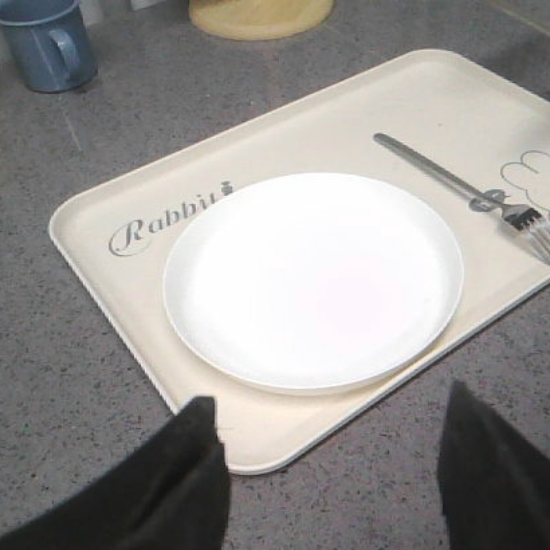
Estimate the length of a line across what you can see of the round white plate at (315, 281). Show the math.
Real size ≈ 18.0 cm
Opposite edges: (164, 283), (462, 283)
Size in pixels = 462 - 164 = 298 px
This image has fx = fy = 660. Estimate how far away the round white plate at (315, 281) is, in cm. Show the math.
Distance from the camera = focal length · real size / size in pixels = 660 · 18.0 / 298 = 39.9 cm
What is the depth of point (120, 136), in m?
0.541
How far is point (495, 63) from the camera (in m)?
0.589
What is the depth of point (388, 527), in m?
0.311
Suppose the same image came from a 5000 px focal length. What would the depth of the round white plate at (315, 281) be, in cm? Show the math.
Distance from the camera = focal length · real size / size in pixels = 5000 · 18.0 / 298 = 302.0 cm
